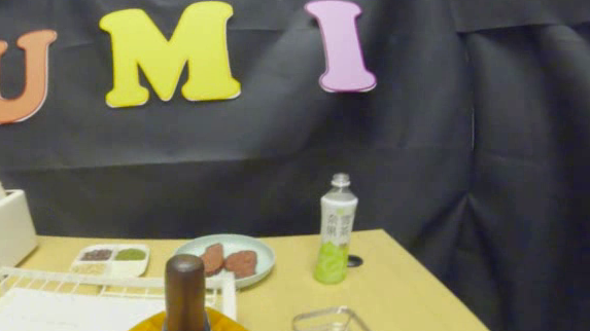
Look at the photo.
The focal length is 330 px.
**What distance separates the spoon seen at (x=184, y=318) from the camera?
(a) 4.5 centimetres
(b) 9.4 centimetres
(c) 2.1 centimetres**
b

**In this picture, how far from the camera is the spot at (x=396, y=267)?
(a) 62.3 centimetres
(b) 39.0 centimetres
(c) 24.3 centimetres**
a

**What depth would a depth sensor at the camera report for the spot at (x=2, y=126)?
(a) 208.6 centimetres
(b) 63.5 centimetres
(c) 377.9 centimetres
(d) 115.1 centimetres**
b

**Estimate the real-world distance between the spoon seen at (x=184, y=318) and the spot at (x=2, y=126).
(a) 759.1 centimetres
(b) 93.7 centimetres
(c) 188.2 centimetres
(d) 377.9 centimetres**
b

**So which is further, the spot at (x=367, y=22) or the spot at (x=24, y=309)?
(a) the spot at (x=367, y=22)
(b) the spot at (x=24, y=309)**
a

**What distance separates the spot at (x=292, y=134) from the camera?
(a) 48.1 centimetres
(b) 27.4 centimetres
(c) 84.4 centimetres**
c

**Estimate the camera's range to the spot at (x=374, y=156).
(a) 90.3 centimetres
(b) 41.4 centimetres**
a

